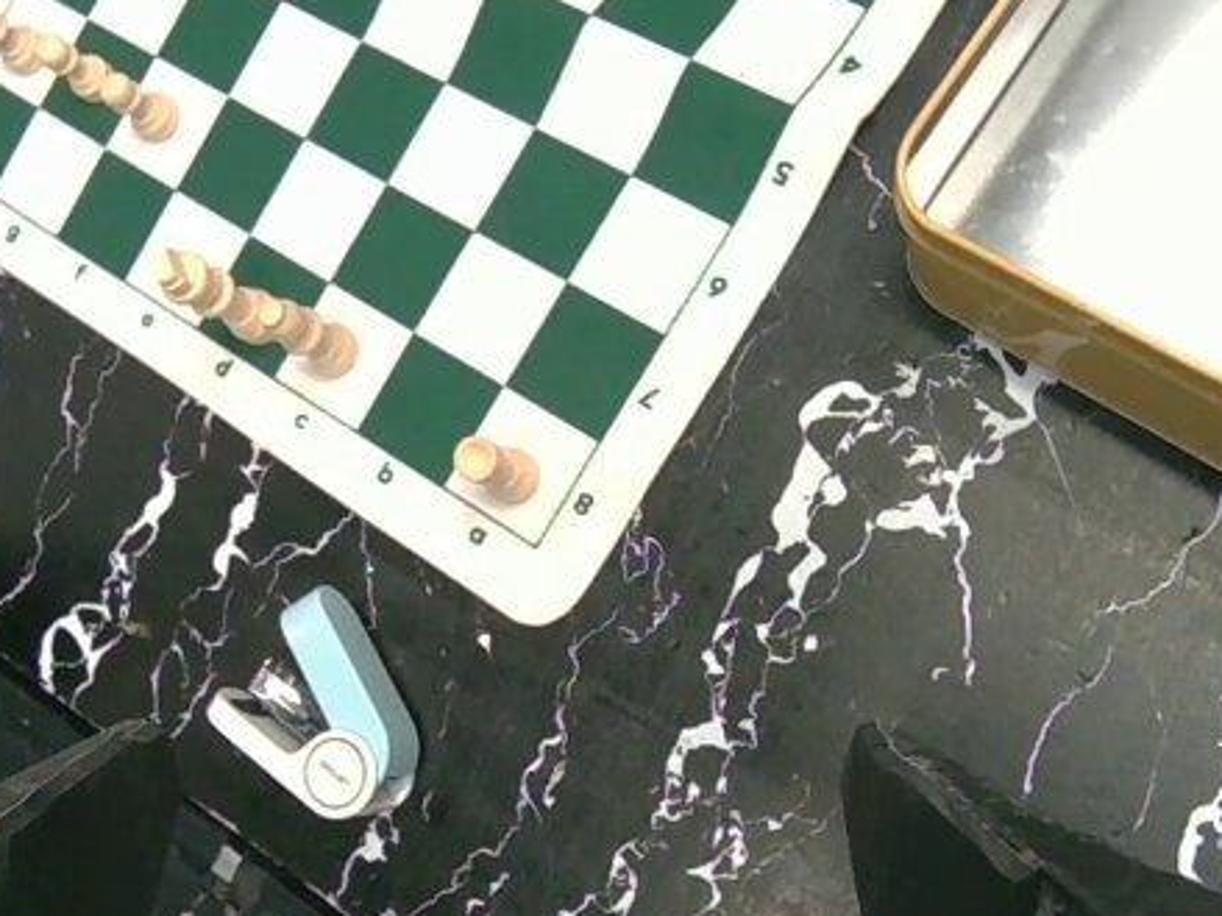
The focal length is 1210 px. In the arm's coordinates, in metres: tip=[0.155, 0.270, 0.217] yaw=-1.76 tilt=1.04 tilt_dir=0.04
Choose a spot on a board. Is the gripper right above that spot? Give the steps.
Board: at (508, 143)
Going straight down, the gripper lands at: (787, 751)
Gap right in the picture ≈ -0.079 m
Gap up in the picture ≈ 0.191 m
Picture right, in the arm's axes = (cos(yaw), sin(yaw)) = (cos(-1.76), sin(-1.76)) = (-0.188, -0.982)
Picture up, in the arm's axes = (-sin(yaw), cos(yaw)) = (0.982, -0.188)
Move = gap right · picture right + gap up · picture up = -0.079 · (-0.188, -0.982) + 0.191 · (0.982, -0.188) = (0.202, 0.042) m
Goal = tip + move = (0.155, 0.270) + (0.202, 0.042) = (0.357, 0.312) m
Distance to move = √(0.202² + 0.042²) = 0.206 m
Lined up (within 0.02 m)? 0.206 ≥ 0.02, so no
